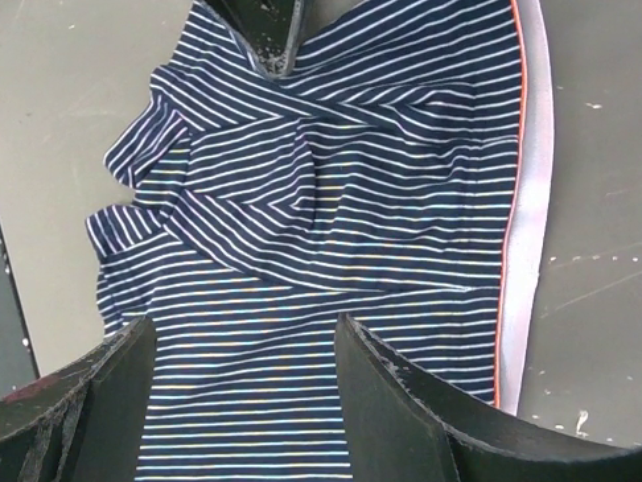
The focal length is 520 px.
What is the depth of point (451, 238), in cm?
27.6
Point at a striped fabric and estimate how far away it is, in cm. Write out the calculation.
Location: (346, 184)
Edge pixels: (90, 218), (505, 234)
Size in the image = √((505 - 90)² + (234 - 218)²) = 415 px
Real size ≈ 24.6 cm
Depth = focal length · real size / size in the image = 520 · 24.6 / 415 = 30.8 cm
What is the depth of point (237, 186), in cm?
31.4
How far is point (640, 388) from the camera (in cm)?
25.3
